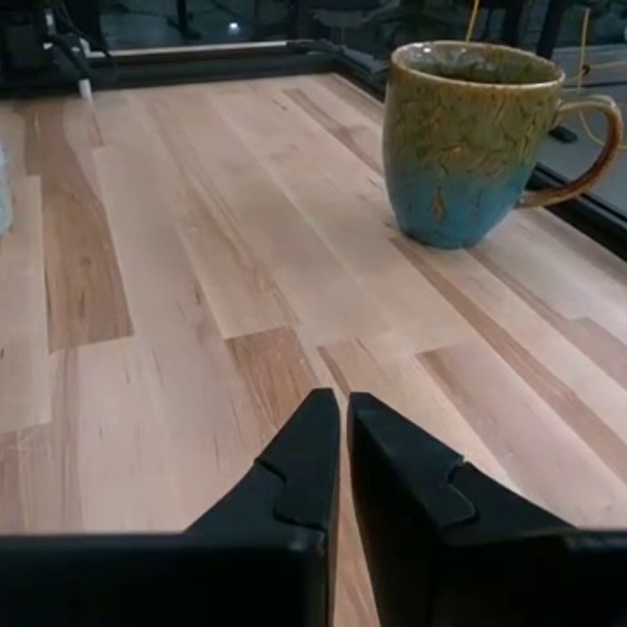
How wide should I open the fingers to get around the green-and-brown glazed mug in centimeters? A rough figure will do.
approximately 15 cm
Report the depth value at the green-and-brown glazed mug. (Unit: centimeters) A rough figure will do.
approximately 32 cm
